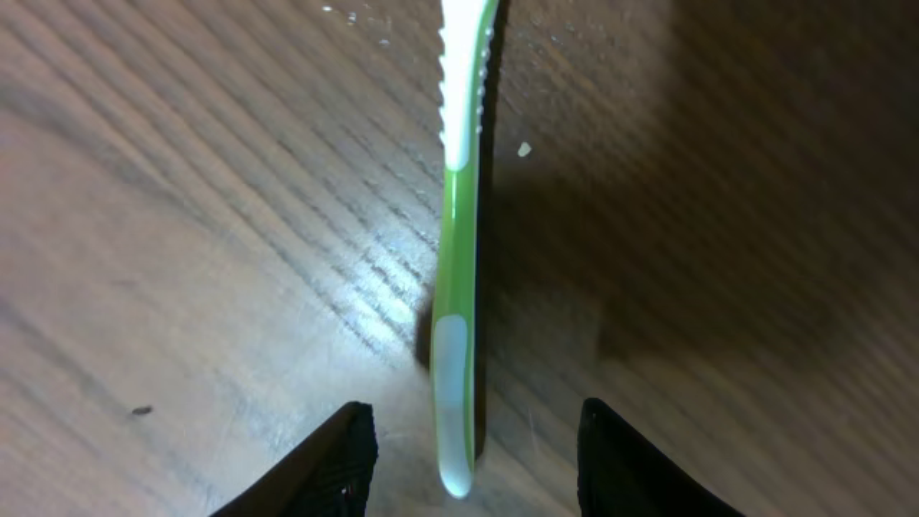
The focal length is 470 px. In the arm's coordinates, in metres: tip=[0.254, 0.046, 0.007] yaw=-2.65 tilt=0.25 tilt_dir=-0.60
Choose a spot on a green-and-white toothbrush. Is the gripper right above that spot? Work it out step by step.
Green-and-white toothbrush: pixel (464, 33)
Where the gripper would land: (466, 388)
Error right in the picture ≈ -0.001 m
Error up in the picture ≈ 0.077 m
Picture right, in the arm's axes = (cos(yaw), sin(yaw)) = (cos(-2.65), sin(-2.65)) = (-0.882, -0.472)
Picture up, in the arm's axes = (-sin(yaw), cos(yaw)) = (0.472, -0.882)
Move = error right · picture right + error up · picture up = -0.001 · (-0.882, -0.472) + 0.077 · (0.472, -0.882) = (0.037, -0.067) m
Goal = tip + move = (0.254, 0.046) + (0.037, -0.067) = (0.291, -0.021) m
Distance to move = √(0.037² + (-0.067)²) = 0.077 m
Lined up (within 0.02 m)? 0.077 ≥ 0.02, so no
